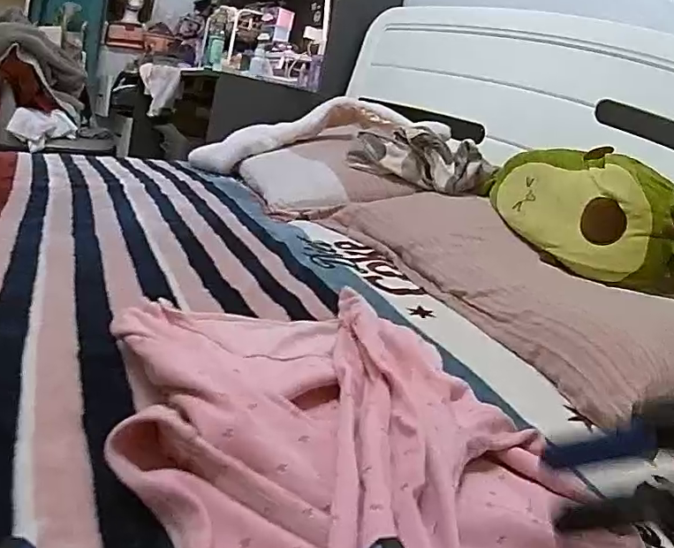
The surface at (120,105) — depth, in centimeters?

243.0 cm

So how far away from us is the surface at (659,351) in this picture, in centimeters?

51.2 cm

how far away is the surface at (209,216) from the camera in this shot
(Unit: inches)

34.3 in

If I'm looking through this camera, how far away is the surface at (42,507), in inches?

7.8 in

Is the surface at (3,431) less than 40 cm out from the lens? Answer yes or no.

yes

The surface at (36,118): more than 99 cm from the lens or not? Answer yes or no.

yes

